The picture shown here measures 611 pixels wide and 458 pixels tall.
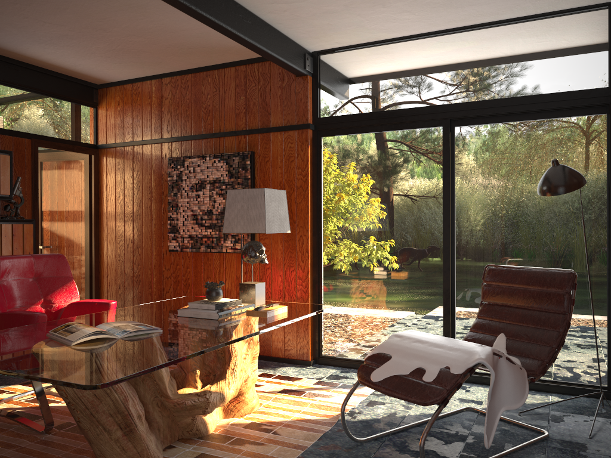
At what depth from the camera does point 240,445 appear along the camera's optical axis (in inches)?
108

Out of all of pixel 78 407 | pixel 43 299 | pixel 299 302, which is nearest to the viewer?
pixel 78 407

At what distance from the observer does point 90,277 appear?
17.6 feet

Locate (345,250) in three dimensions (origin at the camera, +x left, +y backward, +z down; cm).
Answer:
(-32, -425, 17)

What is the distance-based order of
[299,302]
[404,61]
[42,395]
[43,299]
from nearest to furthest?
[42,395] → [43,299] → [404,61] → [299,302]

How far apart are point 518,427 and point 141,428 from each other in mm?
2027

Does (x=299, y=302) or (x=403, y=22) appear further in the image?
(x=299, y=302)

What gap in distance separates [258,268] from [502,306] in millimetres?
2064

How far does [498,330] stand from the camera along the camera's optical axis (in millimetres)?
3151

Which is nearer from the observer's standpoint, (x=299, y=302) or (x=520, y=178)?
(x=520, y=178)

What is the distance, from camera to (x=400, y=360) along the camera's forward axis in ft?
8.65

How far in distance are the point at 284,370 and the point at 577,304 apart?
2.18m

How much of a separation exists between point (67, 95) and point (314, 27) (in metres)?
2.61

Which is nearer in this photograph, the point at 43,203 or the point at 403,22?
the point at 403,22

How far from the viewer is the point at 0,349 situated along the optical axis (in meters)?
2.16

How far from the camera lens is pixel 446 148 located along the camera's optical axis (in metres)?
3.89

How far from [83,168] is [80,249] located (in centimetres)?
82

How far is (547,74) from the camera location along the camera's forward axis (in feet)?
11.8

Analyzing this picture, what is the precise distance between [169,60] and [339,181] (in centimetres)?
183

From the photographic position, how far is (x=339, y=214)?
4.28 meters

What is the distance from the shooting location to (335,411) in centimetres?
323

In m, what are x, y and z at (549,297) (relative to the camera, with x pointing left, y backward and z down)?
(-1.39, -3.00, 0.39)

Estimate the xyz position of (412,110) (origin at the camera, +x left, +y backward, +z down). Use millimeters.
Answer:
(-808, -3993, -898)
